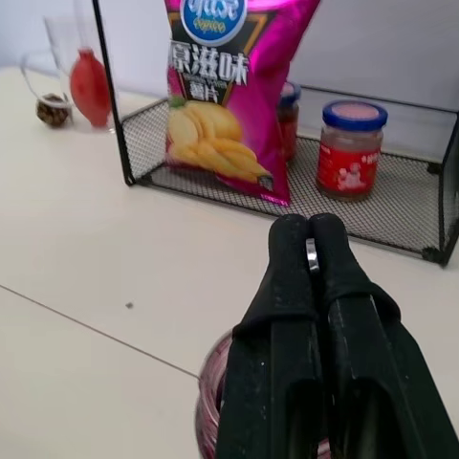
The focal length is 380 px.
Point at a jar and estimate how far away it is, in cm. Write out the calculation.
Pixel: (352, 133)
Edge pixels: (339, 199), (357, 101)
Size in the image = sqrt((357 - 339)^2 + (199 - 101)^2) = 100 px
True size: about 9.6 cm
Depth = focal length * true size / size in the image = 380 * 9.6 / 100 = 36.5 cm
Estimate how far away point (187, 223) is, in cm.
33.5
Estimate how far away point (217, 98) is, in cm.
31.0
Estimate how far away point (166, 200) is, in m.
0.363
